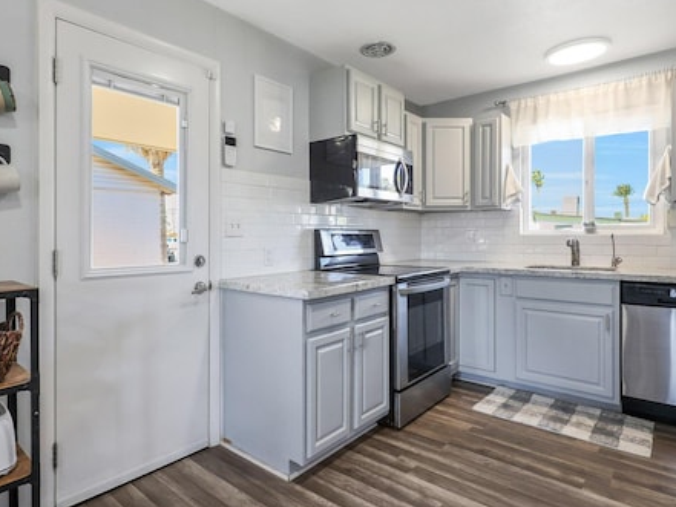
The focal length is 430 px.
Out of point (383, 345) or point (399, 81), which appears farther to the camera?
point (399, 81)

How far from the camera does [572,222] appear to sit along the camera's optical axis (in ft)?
12.5

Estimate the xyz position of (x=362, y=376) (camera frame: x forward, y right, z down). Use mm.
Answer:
(2442, 120, 678)

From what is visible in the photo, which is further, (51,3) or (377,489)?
(377,489)

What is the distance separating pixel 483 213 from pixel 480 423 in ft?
6.48

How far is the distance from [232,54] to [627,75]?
294 cm

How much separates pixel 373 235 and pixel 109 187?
7.13ft

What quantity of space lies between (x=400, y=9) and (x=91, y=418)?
2.69 metres

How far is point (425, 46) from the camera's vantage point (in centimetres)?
302

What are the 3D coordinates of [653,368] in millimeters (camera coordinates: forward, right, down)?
(2933, 1925, 705)

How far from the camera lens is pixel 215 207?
2.36 metres

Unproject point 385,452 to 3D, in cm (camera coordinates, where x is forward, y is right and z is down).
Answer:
(244, 24, 109)

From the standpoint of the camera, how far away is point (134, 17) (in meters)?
1.96

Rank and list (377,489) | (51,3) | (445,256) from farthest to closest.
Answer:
(445,256), (377,489), (51,3)

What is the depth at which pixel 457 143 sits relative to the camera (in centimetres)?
390

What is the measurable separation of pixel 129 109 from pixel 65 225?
65 centimetres

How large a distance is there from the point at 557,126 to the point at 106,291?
3.59 m

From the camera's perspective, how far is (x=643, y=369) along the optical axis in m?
2.96

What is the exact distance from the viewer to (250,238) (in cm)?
258

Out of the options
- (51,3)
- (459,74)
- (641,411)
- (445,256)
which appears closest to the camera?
(51,3)

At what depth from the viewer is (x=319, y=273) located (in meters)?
2.84

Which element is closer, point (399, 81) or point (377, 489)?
point (377, 489)

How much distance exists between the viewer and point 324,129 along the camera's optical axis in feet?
9.76
